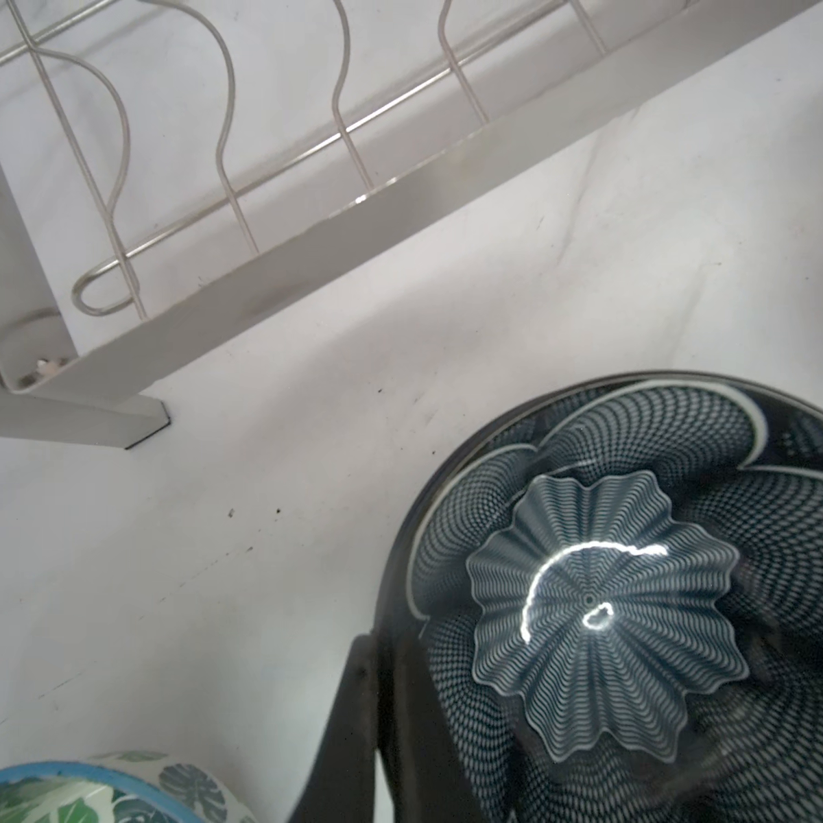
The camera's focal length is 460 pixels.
Along the approach direction, how far is the dark navy petal-patterned ceramic bowl at pixel column 688, row 595 past the fingertips? (in millimetres)

The dark navy petal-patterned ceramic bowl at pixel column 688, row 595 lies ahead of the gripper tips, along the gripper axis, by 31mm.

You're trying to reach the dark navy petal-patterned ceramic bowl at pixel column 688, row 595. Move left or right?

From the hand's current position, the dark navy petal-patterned ceramic bowl at pixel column 688, row 595 is to the right.

